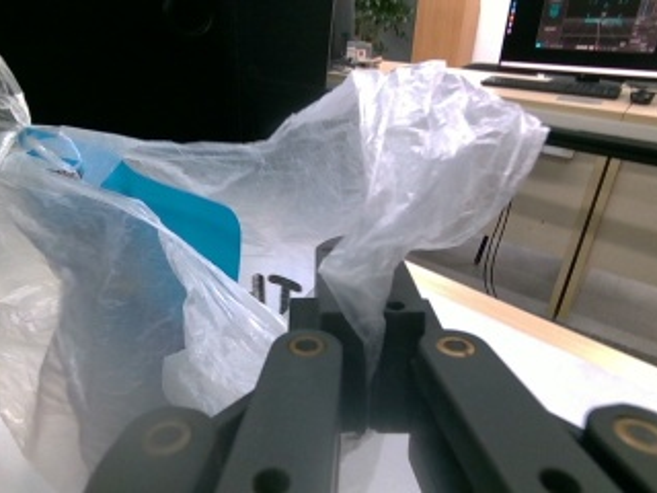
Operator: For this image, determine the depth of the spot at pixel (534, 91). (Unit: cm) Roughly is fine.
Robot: 153
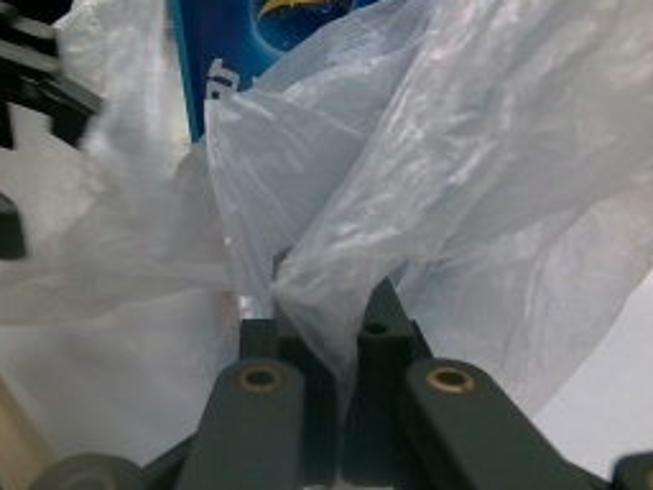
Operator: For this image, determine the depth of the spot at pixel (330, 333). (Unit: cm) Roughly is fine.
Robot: 9
